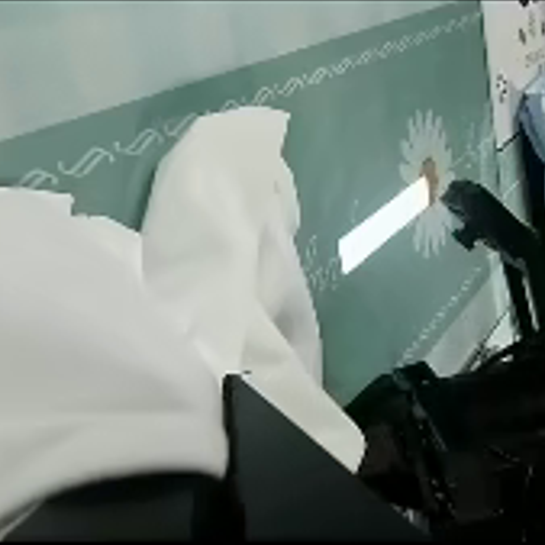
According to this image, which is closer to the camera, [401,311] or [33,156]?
[33,156]

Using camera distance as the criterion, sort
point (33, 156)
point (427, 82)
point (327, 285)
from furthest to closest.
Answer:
1. point (427, 82)
2. point (327, 285)
3. point (33, 156)

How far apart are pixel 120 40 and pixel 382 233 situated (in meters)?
0.284

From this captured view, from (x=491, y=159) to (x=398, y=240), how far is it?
0.825 feet

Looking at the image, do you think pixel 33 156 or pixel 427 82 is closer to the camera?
pixel 33 156

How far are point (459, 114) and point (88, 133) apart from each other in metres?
0.465

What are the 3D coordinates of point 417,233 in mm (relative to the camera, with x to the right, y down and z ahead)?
(115, -31, 627)

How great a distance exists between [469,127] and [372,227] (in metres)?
0.232

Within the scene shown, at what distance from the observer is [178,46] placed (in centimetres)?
37.5

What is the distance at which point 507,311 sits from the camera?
83.1 centimetres

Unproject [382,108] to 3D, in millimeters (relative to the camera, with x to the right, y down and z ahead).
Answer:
(80, -120, 572)

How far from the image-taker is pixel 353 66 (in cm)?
53.1

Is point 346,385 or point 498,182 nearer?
point 346,385

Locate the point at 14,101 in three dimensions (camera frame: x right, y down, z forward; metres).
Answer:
(-0.098, -0.065, 0.292)

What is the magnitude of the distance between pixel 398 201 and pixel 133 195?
0.965 feet

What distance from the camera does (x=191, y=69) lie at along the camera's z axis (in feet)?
1.257

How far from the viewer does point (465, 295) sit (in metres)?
0.725

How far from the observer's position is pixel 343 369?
0.518 m

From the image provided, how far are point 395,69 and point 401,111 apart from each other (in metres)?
0.032

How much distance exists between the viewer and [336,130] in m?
0.513

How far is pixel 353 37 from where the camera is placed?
53.1 cm

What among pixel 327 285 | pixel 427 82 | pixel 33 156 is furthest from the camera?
pixel 427 82

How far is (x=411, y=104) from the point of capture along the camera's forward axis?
0.617 m
